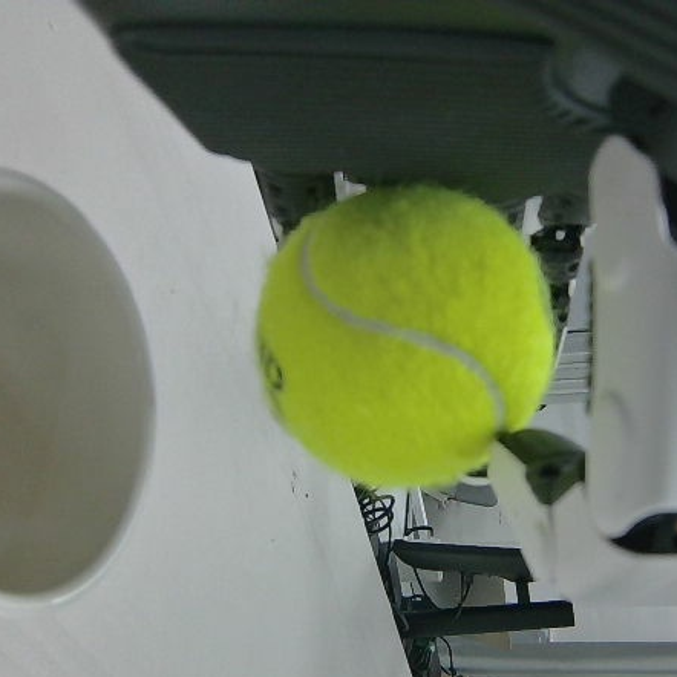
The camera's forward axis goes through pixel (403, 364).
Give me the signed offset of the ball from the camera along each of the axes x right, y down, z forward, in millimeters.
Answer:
0, -5, 103
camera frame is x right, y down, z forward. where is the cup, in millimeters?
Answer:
-110, 6, 202
